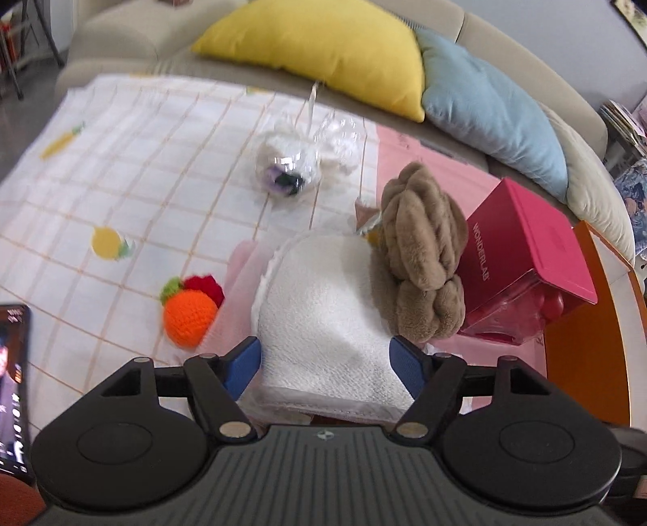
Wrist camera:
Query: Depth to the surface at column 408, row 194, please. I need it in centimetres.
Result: 19.5cm, roughly.
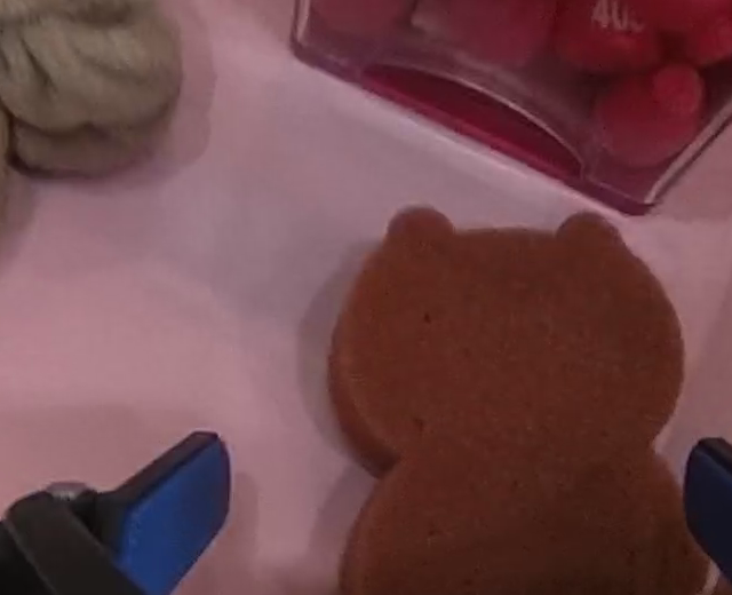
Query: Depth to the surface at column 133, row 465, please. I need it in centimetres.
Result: 19.3cm, roughly.
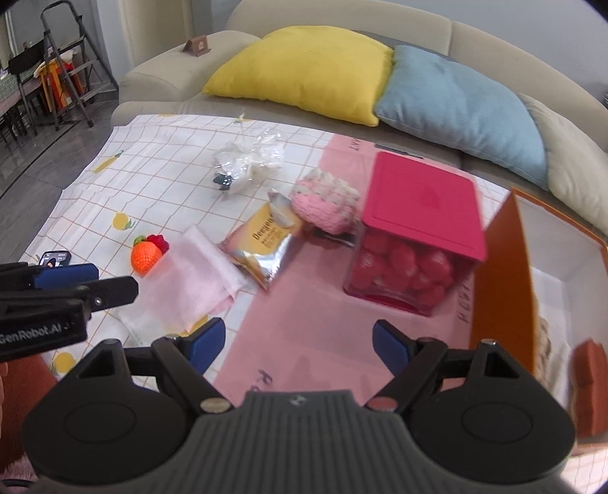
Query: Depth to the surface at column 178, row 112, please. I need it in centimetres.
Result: 65.2cm, roughly.
